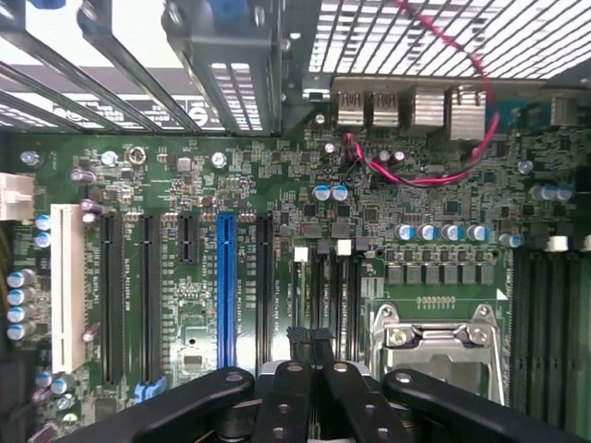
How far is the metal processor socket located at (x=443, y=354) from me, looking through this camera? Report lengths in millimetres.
Close to 201 mm.
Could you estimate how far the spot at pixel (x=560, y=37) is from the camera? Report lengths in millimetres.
Around 126 mm.
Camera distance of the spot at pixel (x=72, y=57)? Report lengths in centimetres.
Roughly 10.3 cm from the viewpoint.
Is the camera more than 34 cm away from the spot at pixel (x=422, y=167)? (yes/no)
No
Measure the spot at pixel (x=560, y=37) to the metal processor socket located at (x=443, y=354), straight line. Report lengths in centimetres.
Close to 15.7 cm.
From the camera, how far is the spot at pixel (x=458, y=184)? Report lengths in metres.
Approximately 0.202 m.
